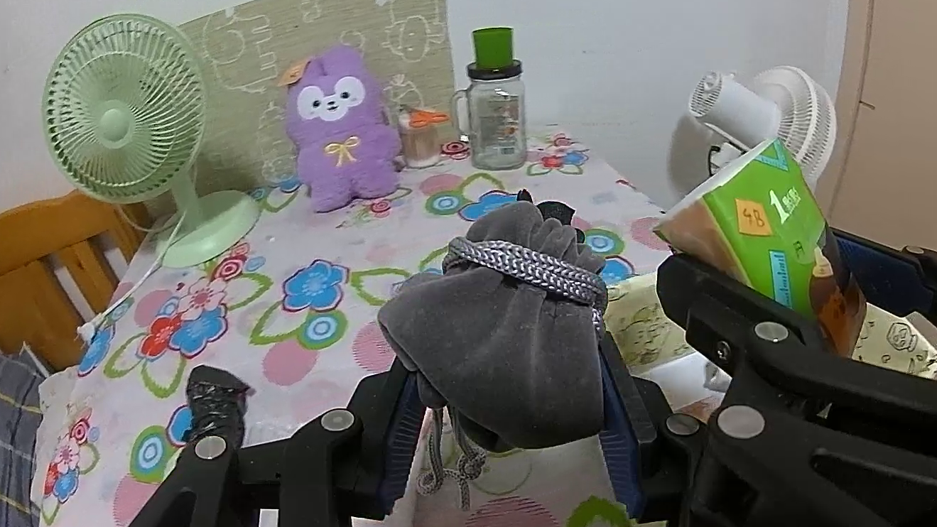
Does the grey drawstring pouch @ (499, 337) surpass 7cm in width? Yes or no?

no

Please tell me the depth of the purple plush toy @ (341, 135) as seen from the camera.

50.8cm

